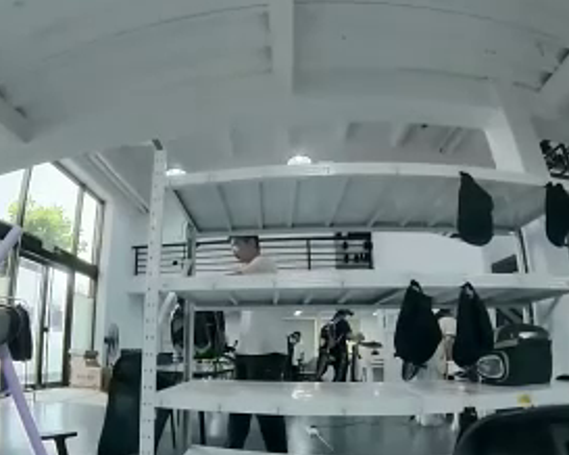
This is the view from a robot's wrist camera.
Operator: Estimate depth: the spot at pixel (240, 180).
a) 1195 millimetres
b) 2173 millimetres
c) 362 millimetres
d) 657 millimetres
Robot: a) 1195 millimetres
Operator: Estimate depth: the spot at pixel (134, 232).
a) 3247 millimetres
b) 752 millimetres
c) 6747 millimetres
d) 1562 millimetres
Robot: c) 6747 millimetres
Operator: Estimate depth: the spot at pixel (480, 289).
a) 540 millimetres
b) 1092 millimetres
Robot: b) 1092 millimetres
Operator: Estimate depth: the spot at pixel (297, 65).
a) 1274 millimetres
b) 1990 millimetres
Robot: b) 1990 millimetres
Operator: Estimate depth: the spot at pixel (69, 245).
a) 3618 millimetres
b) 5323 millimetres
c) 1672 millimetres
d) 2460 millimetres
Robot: b) 5323 millimetres
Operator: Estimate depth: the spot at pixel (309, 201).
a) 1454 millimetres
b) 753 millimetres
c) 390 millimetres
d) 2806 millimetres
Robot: a) 1454 millimetres
